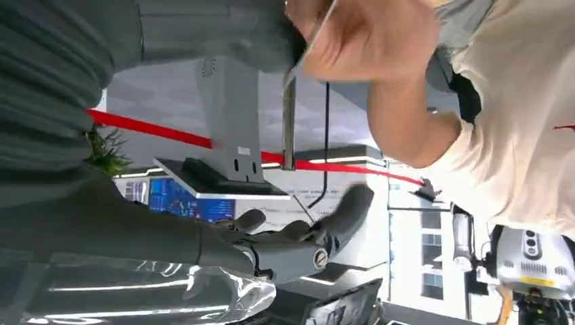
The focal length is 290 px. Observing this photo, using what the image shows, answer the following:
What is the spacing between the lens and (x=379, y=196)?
569.1 centimetres

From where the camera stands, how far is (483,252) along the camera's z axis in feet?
5.116
